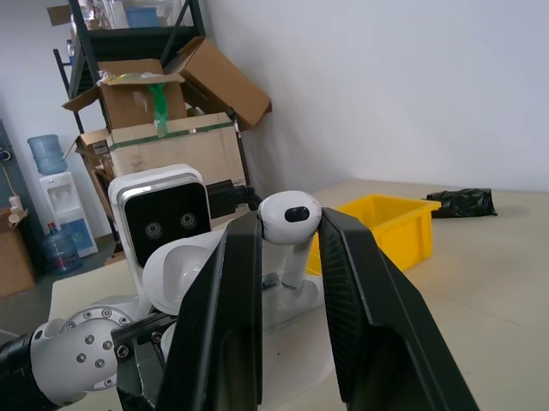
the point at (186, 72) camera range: 99.6 centimetres
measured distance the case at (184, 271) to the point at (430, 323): 12.4 centimetres
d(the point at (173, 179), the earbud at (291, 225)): 10.1 centimetres
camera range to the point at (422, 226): 44.5 centimetres
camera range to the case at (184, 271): 16.3 centimetres
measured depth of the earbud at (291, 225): 9.3 centimetres
